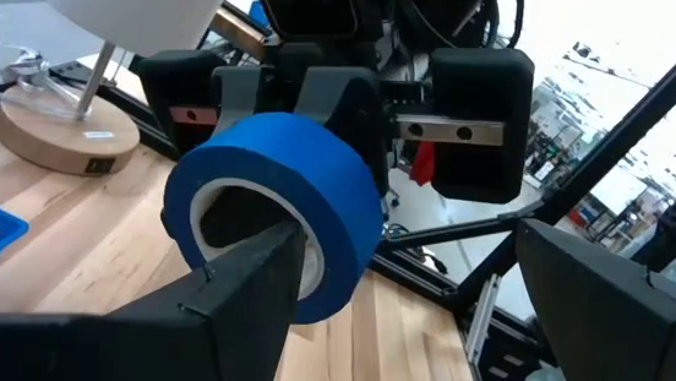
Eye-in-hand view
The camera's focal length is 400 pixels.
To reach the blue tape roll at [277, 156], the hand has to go left.
